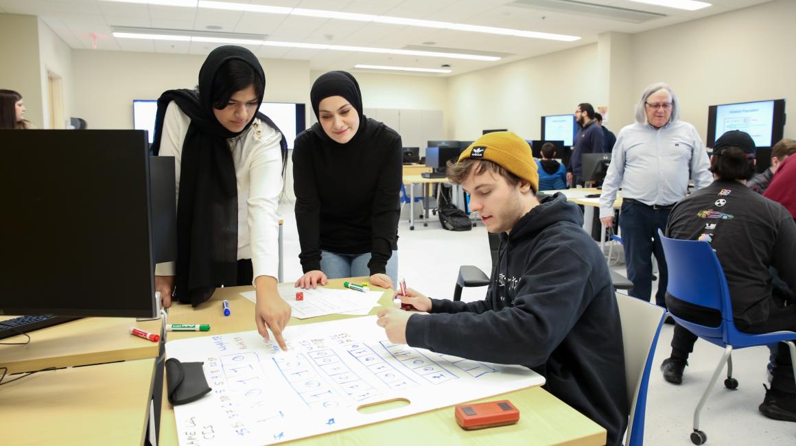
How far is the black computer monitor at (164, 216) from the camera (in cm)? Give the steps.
Edge pixels: (161, 156), (165, 262)
True size parallel to the image plane: about 28.6 cm
Apparent size = sqrt((165 - 161)^2 + (262 - 156)^2) = 106 px
Focal length: about 550 px
Depth = focal length * true size / apparent size = 550 * 28.6 / 106 = 148.4 cm
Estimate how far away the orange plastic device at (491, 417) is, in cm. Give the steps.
Edge pixels: (455, 418), (518, 410)
True size parallel to the image plane: about 10.3 cm
Apparent size = sqrt((518 - 455)^2 + (418 - 410)^2) = 64 px
Depth = focal length * true size / apparent size = 550 * 10.3 / 64 = 88.5 cm
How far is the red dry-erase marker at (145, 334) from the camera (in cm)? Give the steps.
Edge pixels: (130, 330), (159, 339)
True size parallel to the image plane: about 5.7 cm
Apparent size = sqrt((159 - 130)^2 + (339 - 330)^2) = 30 px
Depth = focal length * true size / apparent size = 550 * 5.7 / 30 = 104.5 cm
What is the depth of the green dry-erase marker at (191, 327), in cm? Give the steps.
Edge pixels: (167, 327), (210, 327)
True size parallel to the image plane: about 10.7 cm
Apparent size = 210 - 167 = 43 px
Depth = focal length * true size / apparent size = 550 * 10.7 / 43 = 136.9 cm
